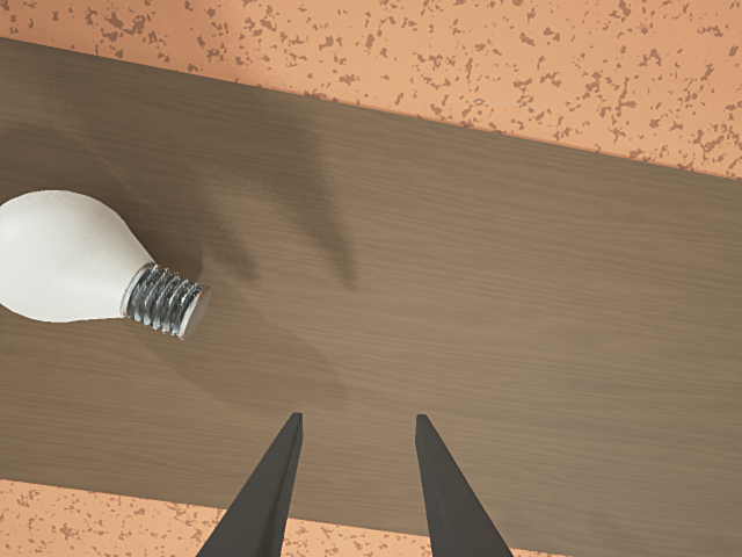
Along the line the hand is pointing, how far ahead of the fingertips does the bulb located at <87, 267> lie (millimeters)? Roughly is fine. Return JSON.
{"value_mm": 18}
to reach the surface at <244, 46> the gripper should move how much each direction in its frame
(in millimeters) Roughly is fine. Return JSON. Use signs: + is left and up and forward.
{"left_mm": 48, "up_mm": 140, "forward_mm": 66}
Tell me whether the bulb located at <87, 267> is above or below the gripper axis in the wrist view, and how far. (in millimeters) Roughly is fine. Return JSON. Positive means up.
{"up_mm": 57}
Is the gap between the fingertips and the surface at <497, 328> smaller than 170 millimeters? Return JSON.
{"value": true}
Determine if the bulb located at <87, 267> is positioned left of the end effector. Return JSON.
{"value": true}
Quick one: is the surface at <1, 413> leftward of the tool tip? Return JSON.
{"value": true}
Along the line the hand is pointing, how far ahead of the fingertips does the surface at <1, 413> lie (millimeters)? Roughly is fine. Return JSON.
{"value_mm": 61}
